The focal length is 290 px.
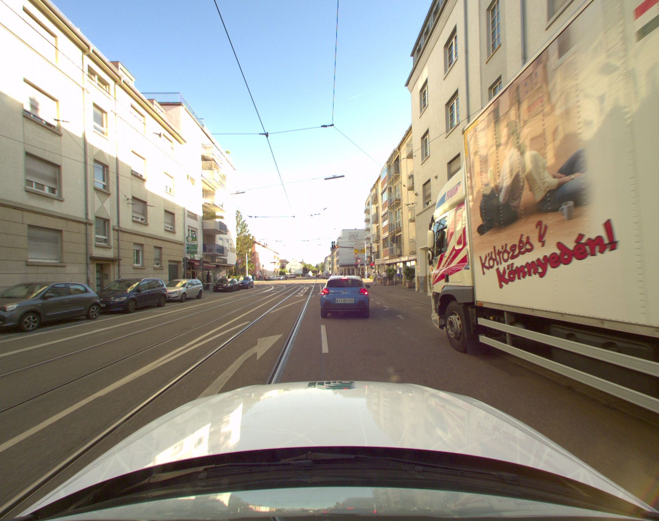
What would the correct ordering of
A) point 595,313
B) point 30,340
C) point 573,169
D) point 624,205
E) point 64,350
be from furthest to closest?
point 30,340
point 64,350
point 573,169
point 595,313
point 624,205

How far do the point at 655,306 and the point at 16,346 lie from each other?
11026 mm

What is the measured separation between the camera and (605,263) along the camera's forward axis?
2503 mm

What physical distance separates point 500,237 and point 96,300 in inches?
555

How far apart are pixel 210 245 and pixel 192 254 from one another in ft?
22.6

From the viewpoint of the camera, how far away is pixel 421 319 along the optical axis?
30.6ft

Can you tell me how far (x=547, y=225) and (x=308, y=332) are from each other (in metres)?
5.64

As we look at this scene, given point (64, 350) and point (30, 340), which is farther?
point (30, 340)

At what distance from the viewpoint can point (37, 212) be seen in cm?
1312

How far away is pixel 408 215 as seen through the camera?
27097 millimetres

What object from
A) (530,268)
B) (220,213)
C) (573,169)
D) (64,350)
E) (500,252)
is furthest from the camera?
(220,213)

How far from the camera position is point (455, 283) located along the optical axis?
5.33 metres

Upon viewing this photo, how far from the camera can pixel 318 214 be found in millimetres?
20246

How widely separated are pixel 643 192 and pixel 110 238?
22.4 m

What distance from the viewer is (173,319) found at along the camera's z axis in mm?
10182

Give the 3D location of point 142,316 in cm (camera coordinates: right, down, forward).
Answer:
(-760, 228, 1148)

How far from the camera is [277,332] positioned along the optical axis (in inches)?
293

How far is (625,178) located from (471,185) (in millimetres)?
2306

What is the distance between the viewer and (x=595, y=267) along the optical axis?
2.59 m

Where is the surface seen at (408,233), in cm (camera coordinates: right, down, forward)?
(747, -242, 2722)

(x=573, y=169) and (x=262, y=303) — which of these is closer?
(x=573, y=169)

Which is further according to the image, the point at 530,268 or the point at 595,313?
the point at 530,268

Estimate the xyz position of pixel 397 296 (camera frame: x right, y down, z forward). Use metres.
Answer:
(4.34, 2.32, 18.32)
